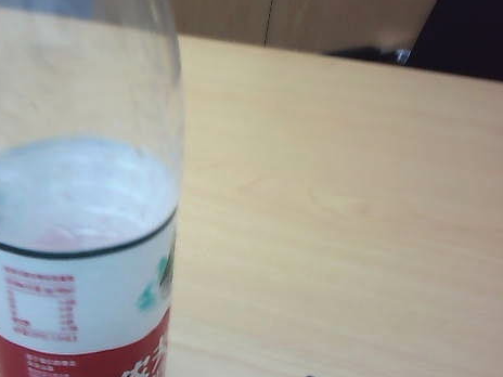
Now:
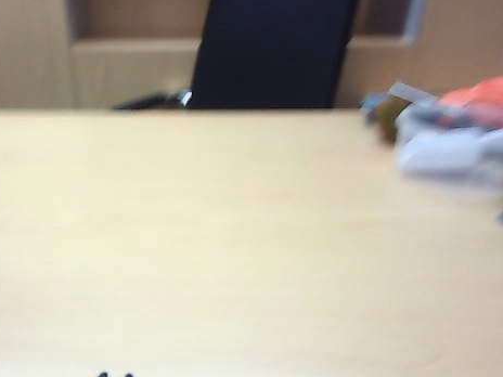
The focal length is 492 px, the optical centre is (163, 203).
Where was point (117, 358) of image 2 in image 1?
out of view
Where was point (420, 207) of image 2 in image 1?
out of view
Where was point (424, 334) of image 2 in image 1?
out of view
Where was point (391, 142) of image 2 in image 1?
out of view
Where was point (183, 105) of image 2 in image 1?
[403, 63]
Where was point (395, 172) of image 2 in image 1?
out of view
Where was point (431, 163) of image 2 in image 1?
out of view
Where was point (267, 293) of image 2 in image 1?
out of view
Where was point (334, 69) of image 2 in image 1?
out of view
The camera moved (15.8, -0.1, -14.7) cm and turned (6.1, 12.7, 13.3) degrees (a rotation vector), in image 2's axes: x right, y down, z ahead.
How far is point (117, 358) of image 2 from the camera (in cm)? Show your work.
In image 1: out of view, so can't triangulate
Depth by eye ≈ 36.8 cm
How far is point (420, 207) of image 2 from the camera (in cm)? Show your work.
In image 1: out of view, so can't triangulate
Depth by eye ≈ 57.1 cm
